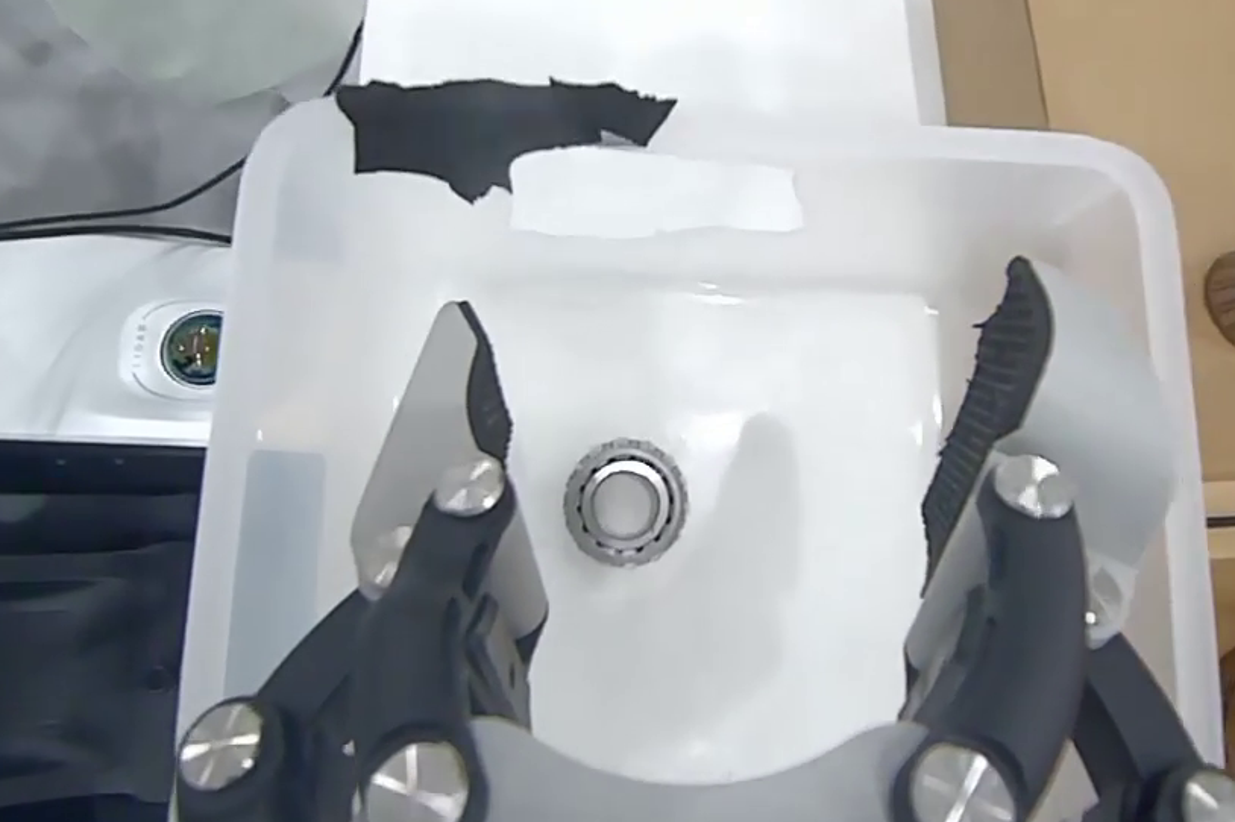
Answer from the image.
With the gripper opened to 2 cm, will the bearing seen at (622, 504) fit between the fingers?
No.

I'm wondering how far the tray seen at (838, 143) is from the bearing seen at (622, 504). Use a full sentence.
The distance separating the bearing seen at (622, 504) and the tray seen at (838, 143) is roughly 12.5 cm.

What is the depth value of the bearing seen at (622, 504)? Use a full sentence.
The photo places the bearing seen at (622, 504) at a depth of 21.8 cm.

